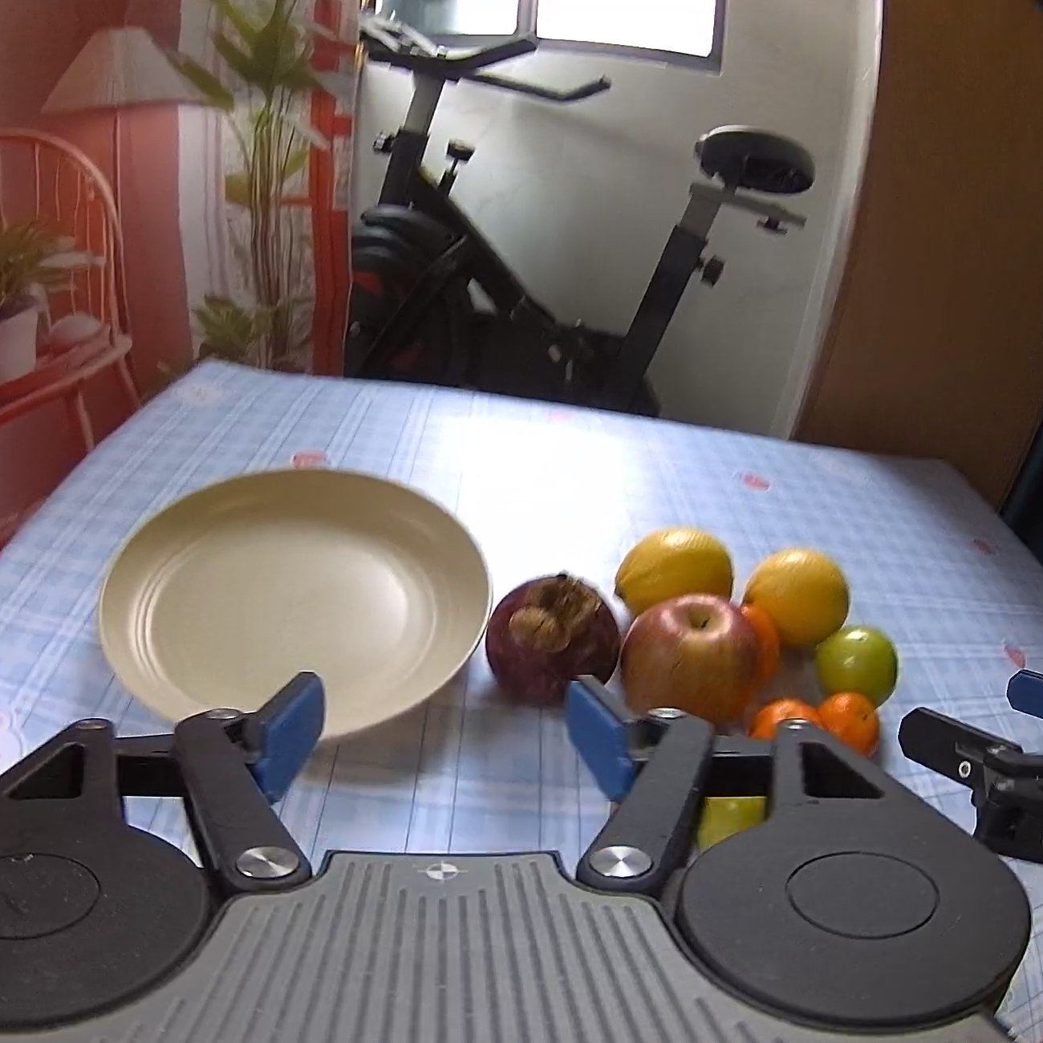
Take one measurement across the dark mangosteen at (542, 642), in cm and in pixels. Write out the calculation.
Actual span ≈ 5.6 cm
Edges: (491, 670), (610, 607)
Apparent span = √((610 − 491)² + (670 − 607)²) = 135 px
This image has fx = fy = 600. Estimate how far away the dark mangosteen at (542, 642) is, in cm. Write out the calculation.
Distance = focal length × actual span ÷ apparent span = 600 × 5.6 ÷ 135 = 24.9 cm
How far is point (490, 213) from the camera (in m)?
1.252
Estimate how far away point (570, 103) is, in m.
0.975
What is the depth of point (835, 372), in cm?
57.1
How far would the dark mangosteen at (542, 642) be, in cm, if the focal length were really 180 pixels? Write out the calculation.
Distance = focal length × actual span ÷ apparent span = 180 × 5.6 ÷ 135 = 7.5 cm
